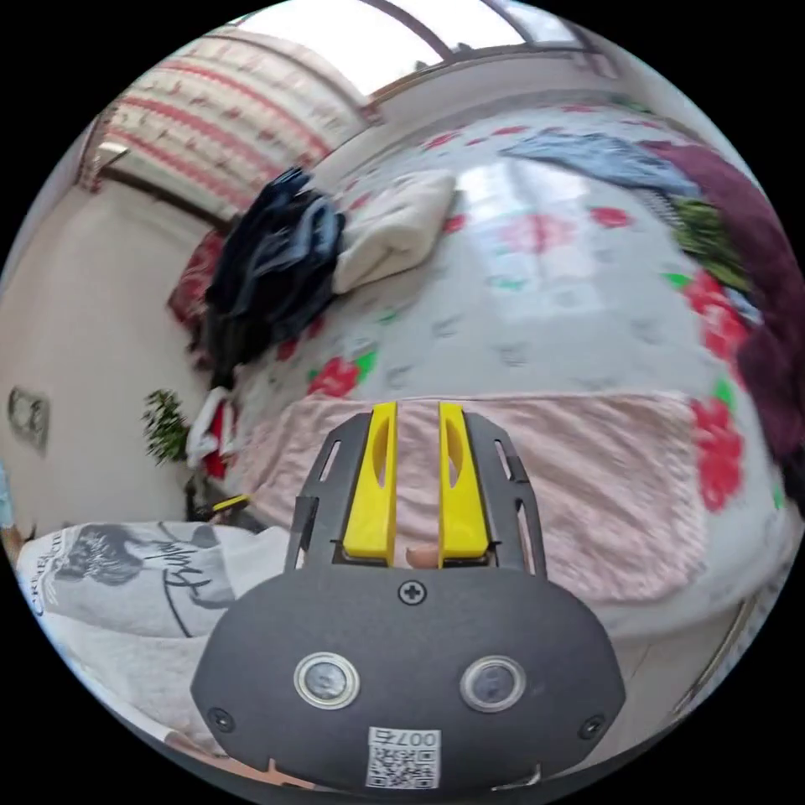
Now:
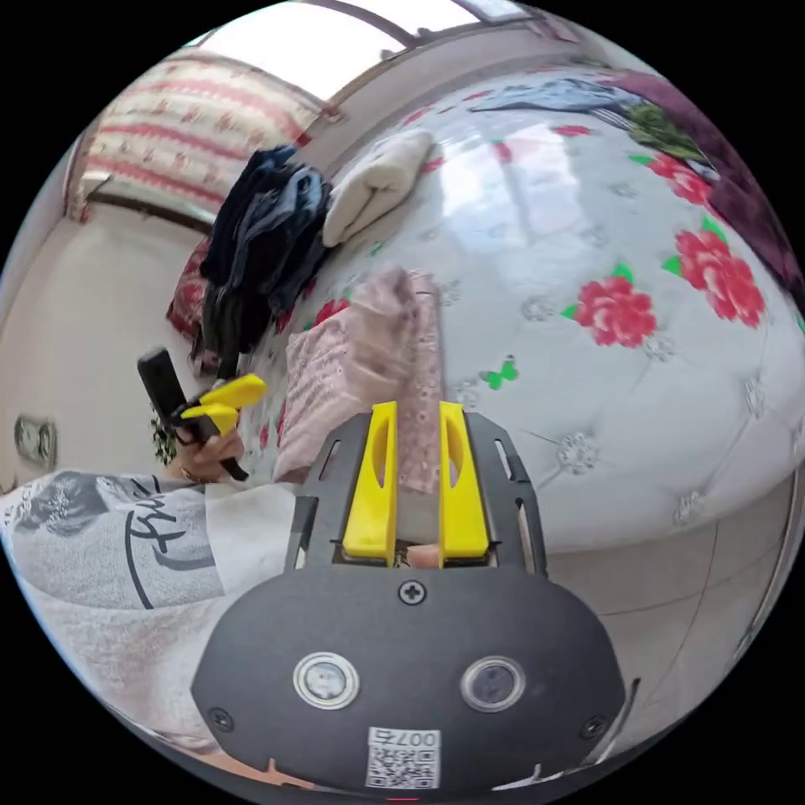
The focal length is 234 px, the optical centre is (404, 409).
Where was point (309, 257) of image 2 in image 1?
[318, 295]
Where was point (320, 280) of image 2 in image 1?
[328, 322]
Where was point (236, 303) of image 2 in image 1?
[240, 324]
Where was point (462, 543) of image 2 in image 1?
on the gripper
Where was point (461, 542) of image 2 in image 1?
on the gripper
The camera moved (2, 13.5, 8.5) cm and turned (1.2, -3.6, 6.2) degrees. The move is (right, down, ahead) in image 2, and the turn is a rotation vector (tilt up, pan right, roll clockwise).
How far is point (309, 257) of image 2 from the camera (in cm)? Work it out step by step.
Match in image 1: (318, 295)
Lens distortion: too large to triangulate
Depth ≈ 54.5 cm
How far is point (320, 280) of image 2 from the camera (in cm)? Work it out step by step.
Match in image 1: (328, 322)
Lens distortion: too large to triangulate
Depth ≈ 53.6 cm
